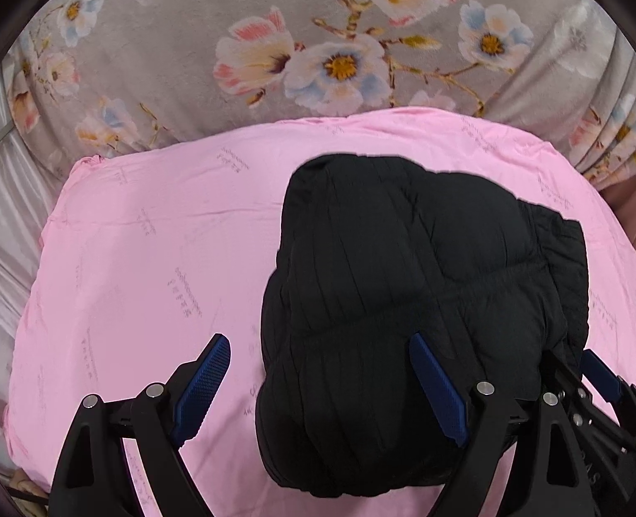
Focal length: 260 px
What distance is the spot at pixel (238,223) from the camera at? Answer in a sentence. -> From the viewpoint of this photo, the spot at pixel (238,223) is 0.39m away.
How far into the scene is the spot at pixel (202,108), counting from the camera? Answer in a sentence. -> From the viewpoint of this photo, the spot at pixel (202,108) is 0.47m away.
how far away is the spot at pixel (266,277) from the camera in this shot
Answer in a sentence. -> The z-distance from the camera to the spot at pixel (266,277) is 0.33m.
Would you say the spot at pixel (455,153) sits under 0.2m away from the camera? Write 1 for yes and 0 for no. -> 0
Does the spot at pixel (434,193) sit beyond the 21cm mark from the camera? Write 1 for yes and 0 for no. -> 0
